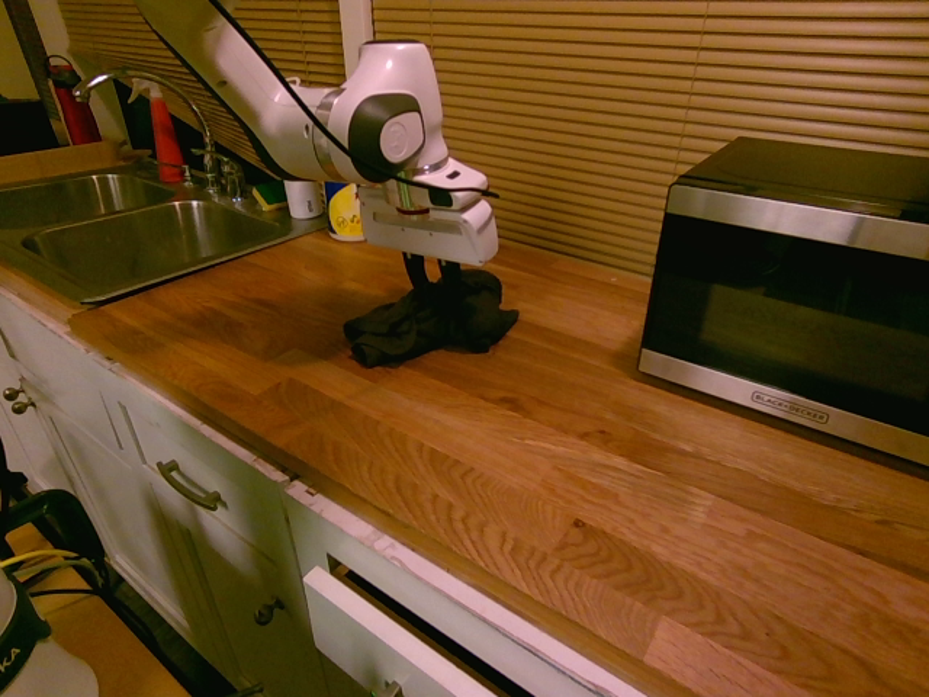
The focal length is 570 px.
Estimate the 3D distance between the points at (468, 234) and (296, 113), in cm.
22.6
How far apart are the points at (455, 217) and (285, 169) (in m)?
0.193
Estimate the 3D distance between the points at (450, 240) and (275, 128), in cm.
23.1
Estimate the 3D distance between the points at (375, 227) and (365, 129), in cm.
22.4
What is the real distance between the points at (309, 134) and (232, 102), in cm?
7.7
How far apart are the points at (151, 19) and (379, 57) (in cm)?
20.9
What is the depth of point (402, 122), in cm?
57.4
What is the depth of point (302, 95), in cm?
58.6
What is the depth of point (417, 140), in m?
0.598
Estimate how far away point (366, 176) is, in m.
0.575
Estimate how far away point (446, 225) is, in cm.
69.7
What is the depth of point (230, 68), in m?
0.532
